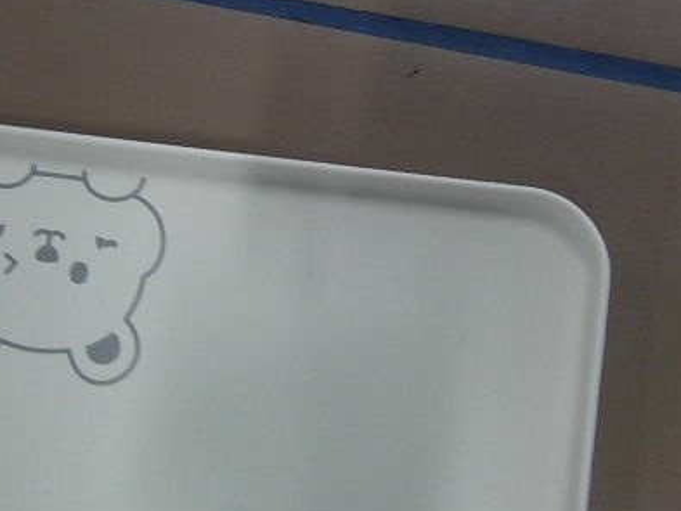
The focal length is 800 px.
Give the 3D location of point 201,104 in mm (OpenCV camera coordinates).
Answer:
(-60, -66, 347)

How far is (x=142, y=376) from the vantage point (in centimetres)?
34.1

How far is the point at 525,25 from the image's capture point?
336 mm

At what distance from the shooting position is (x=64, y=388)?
344mm

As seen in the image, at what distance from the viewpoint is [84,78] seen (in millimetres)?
352

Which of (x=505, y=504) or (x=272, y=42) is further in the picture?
(x=272, y=42)

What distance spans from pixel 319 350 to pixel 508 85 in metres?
0.136

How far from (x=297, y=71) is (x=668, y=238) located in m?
0.169

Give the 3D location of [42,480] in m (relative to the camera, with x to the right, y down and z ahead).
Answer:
(-0.126, 0.096, 0.342)

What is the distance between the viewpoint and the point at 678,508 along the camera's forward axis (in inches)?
12.61

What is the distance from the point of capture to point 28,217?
1.143 feet

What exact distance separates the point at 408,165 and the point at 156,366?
0.447 ft

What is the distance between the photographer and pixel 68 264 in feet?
1.135

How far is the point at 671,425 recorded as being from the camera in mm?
322

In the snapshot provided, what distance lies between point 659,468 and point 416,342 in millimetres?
107

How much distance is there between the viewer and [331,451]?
0.332m

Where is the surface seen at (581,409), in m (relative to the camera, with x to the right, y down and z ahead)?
(0.096, 0.061, 0.323)

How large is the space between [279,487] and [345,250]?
10.2cm

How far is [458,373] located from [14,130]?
21.7cm
